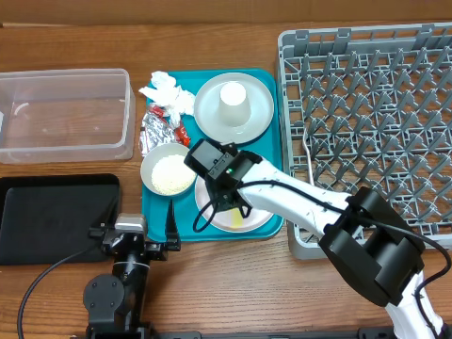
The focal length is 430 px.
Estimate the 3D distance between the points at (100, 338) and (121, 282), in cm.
11.9
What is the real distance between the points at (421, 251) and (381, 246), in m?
0.05
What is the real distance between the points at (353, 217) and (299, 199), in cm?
7.2
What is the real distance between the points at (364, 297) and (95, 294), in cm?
36.1
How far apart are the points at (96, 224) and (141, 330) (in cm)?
18.4
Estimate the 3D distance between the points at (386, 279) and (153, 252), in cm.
37.4
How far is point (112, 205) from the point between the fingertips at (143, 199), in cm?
5.3
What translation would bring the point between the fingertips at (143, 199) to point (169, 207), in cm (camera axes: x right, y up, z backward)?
5.0, -1.3, 1.9
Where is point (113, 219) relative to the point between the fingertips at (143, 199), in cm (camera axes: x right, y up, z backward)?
-5.2, -3.6, 0.3
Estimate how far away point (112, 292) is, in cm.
59.0
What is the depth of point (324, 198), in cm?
53.3
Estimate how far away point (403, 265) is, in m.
0.51
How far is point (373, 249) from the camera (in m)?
0.52
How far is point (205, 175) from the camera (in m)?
0.73
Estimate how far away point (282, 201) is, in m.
0.56
